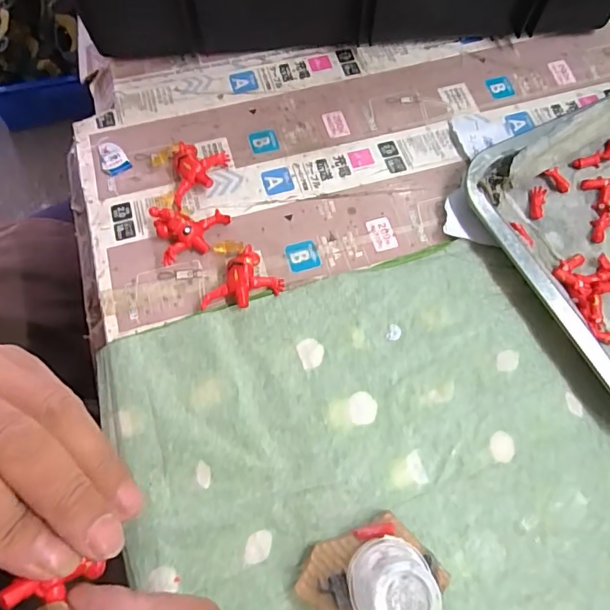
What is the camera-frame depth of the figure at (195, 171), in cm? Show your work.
Edges: (151, 162), (229, 162)
Real span across the view ≈ 5.3 cm
Apparent span = 229 - 151 = 78 px
Focal length ≈ 480 px
Depth = focal length * real span / apparent span = 480 * 5.3 / 78 = 32.6 cm
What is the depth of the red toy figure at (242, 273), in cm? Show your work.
Edges: (200, 310), (260, 255)
Real span across the view ≈ 5.0 cm
Apparent span = sqrt((260 - 200)^2 + (310 - 255)^2) = 81 px
Depth = focal length * real span / apparent span = 480 * 5.0 / 81 = 29.6 cm
